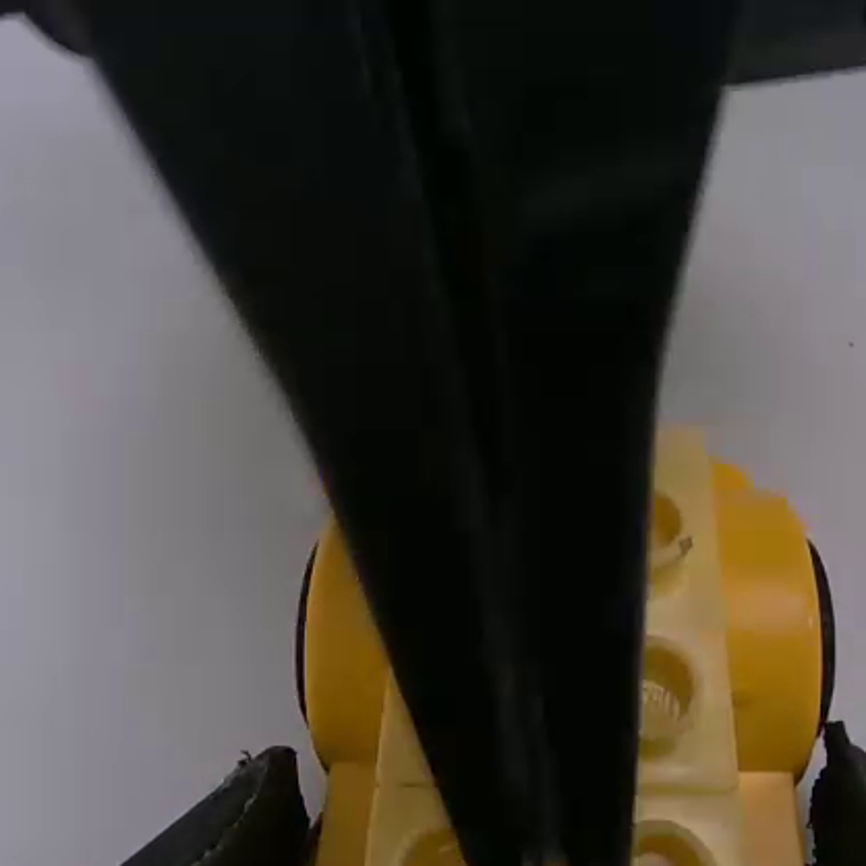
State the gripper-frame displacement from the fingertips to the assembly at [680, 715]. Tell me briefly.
The assembly at [680, 715] is 0.5 inches to the right, 1.0 inches up and 0.6 inches back.
